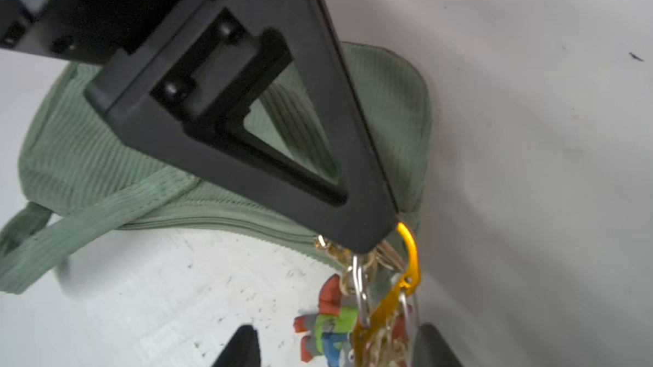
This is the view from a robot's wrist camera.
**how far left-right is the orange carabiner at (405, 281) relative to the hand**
Should be 2.1 centimetres to the right.

